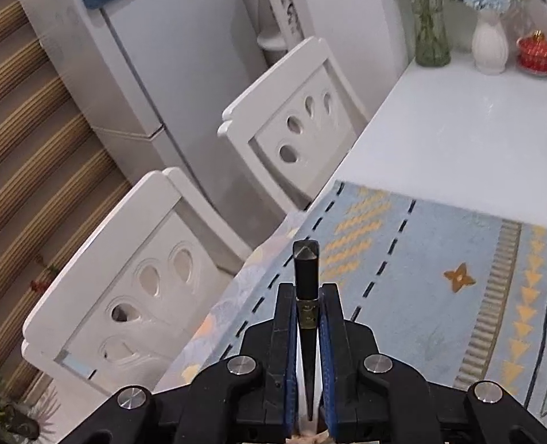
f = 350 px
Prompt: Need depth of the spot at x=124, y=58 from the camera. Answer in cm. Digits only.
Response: 80.4

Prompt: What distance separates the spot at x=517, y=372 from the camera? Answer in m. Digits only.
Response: 0.285

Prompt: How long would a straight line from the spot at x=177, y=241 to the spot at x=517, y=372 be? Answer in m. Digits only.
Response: 0.489

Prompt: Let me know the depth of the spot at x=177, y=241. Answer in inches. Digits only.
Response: 20.8

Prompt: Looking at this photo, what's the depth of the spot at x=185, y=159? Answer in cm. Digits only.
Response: 104.6

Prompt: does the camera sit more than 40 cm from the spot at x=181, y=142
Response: Yes

